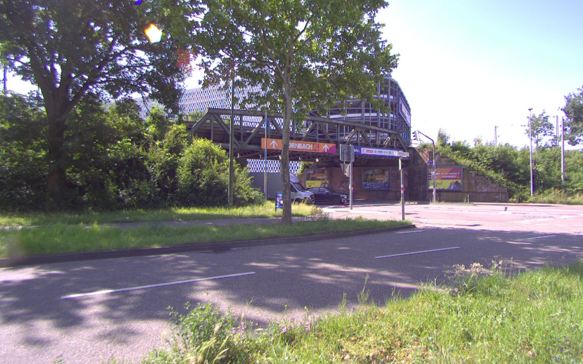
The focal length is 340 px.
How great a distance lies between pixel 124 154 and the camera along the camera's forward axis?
19113mm

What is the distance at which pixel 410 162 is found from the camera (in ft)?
141

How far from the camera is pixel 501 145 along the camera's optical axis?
140ft

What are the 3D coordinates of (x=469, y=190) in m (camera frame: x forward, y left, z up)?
(39.99, -21.01, -0.92)

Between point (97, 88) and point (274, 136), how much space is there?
668 inches

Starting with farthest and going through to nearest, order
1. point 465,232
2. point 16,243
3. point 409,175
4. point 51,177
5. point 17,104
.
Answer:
point 409,175 → point 51,177 → point 17,104 → point 465,232 → point 16,243

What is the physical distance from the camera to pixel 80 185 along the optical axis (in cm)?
1891

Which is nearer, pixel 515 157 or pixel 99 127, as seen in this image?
pixel 99 127

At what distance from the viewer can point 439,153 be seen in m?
41.5

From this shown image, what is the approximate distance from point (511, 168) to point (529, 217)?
1070 inches

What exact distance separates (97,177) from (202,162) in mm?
6239

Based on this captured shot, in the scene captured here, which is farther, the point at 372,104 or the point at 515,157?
the point at 515,157

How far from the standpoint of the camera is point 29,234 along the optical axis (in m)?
8.41

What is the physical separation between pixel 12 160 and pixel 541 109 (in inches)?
2319

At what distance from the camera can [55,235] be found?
867 cm

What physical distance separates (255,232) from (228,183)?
10.8 meters

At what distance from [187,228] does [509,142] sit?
173ft

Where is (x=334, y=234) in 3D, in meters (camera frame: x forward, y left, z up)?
(11.17, -1.42, -1.67)

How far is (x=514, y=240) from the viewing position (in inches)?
389

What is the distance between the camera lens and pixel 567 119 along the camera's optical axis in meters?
60.0

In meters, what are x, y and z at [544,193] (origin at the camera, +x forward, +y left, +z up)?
(37.48, -27.89, -1.25)

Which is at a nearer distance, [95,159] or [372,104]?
[372,104]

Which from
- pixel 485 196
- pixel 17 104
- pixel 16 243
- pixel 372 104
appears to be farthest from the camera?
pixel 485 196
